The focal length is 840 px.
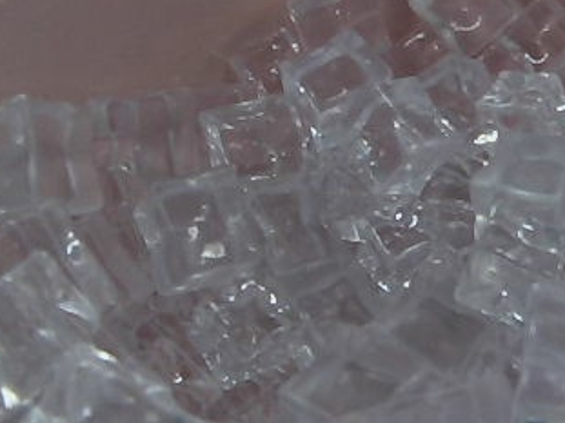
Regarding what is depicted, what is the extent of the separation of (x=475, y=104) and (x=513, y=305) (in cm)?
6.4

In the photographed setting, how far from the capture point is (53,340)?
0.15 metres

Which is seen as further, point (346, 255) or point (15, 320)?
point (346, 255)

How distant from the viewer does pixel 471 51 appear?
231 mm

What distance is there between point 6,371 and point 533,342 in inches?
3.70

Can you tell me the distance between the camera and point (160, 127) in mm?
218

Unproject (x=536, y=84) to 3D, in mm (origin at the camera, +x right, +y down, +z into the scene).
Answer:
(66, -33, 212)

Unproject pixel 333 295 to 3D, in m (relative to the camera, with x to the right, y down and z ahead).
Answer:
(0.012, 0.020, 0.201)

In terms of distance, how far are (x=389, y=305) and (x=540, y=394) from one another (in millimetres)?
47

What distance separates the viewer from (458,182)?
0.21 meters

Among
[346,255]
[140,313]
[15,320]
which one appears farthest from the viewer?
[346,255]

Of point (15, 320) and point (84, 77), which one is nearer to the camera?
point (15, 320)

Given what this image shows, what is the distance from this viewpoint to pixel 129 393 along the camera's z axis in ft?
0.42

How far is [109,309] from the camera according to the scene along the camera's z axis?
18.6cm

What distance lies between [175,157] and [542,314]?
0.330 ft

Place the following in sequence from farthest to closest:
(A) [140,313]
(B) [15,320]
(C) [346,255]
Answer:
(C) [346,255], (A) [140,313], (B) [15,320]

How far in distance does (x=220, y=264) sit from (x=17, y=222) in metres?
0.05

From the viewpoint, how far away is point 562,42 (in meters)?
0.22

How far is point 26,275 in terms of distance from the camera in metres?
0.16

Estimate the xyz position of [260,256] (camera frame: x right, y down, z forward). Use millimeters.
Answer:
(-5, 11, 204)

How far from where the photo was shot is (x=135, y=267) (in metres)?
0.20
